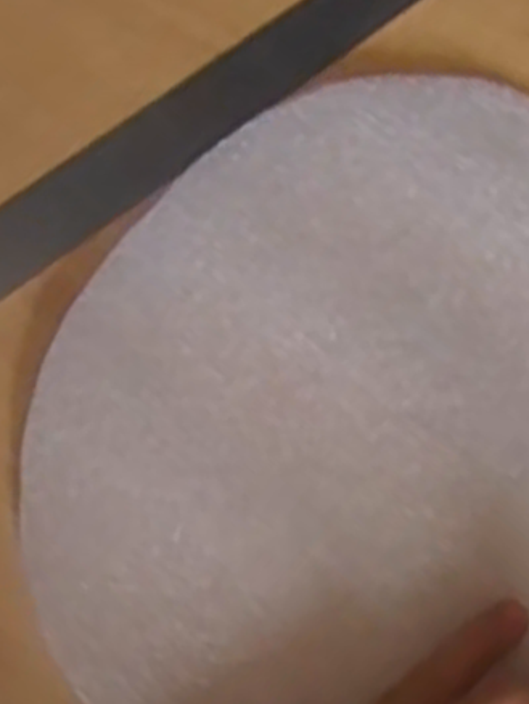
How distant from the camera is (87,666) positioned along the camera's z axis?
1.166 ft

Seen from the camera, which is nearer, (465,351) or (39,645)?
(39,645)

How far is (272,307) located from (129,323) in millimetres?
47

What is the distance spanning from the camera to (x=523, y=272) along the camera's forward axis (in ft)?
1.366

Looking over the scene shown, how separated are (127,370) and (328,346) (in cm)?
6.6

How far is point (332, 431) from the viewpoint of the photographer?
38.8 centimetres

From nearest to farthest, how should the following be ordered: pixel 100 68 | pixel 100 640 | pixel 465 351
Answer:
pixel 100 640
pixel 465 351
pixel 100 68

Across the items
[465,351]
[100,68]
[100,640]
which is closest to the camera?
[100,640]

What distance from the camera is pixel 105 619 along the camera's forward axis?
359 millimetres

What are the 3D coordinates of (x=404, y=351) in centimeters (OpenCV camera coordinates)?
(4.5, -0.1, 40.1)

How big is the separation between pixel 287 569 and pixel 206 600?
0.084 ft

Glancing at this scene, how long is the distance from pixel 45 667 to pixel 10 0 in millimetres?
249

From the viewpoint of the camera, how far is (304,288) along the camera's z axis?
403mm

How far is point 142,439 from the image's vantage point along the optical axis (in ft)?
1.234

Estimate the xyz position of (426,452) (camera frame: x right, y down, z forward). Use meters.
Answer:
(0.051, 0.031, 0.389)

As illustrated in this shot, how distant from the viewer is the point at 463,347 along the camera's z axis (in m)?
0.404

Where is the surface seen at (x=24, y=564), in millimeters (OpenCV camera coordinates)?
(-70, 62, 363)

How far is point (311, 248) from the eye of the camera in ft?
1.342

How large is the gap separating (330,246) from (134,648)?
0.144 meters

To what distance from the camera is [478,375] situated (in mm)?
401

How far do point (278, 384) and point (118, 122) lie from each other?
0.397ft

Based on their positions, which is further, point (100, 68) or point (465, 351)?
point (100, 68)
